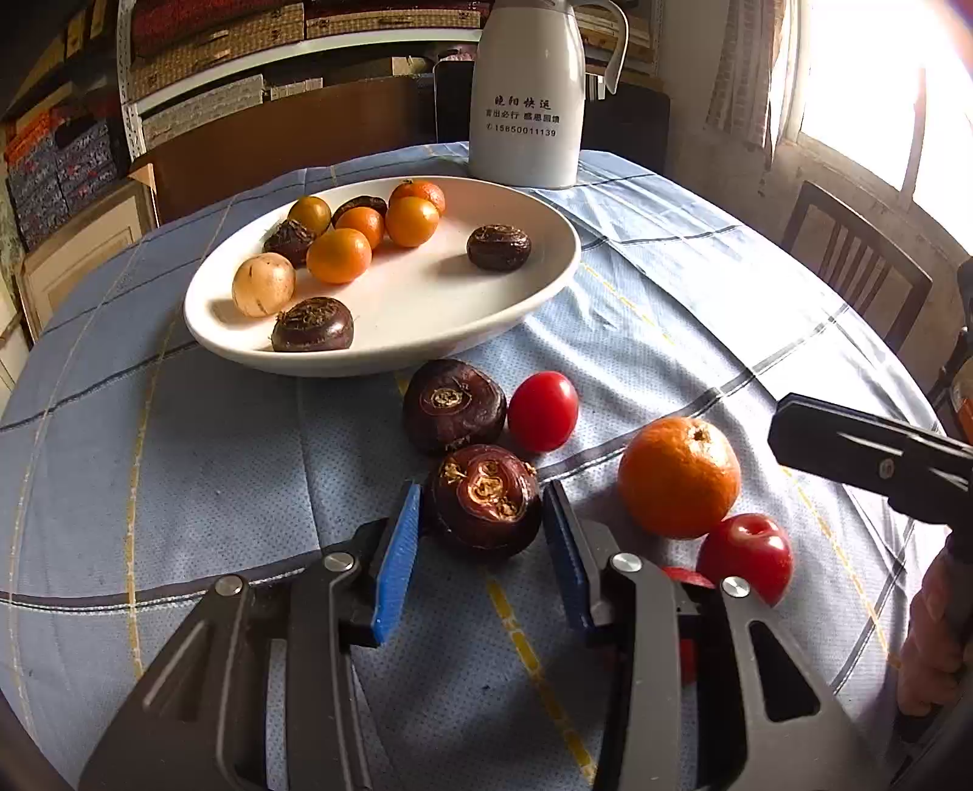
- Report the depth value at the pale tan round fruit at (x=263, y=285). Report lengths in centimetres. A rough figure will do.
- 18 centimetres or so.
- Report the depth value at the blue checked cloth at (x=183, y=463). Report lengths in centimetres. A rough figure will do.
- 14 centimetres or so.
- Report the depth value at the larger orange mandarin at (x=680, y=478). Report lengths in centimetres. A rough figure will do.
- 11 centimetres or so.
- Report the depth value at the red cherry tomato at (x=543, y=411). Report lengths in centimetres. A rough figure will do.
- 14 centimetres or so.
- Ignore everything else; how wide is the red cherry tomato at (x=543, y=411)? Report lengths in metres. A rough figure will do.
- 0.03 metres wide.
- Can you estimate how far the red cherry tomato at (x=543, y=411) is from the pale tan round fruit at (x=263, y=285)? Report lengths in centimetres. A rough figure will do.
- I'd say 17 centimetres.
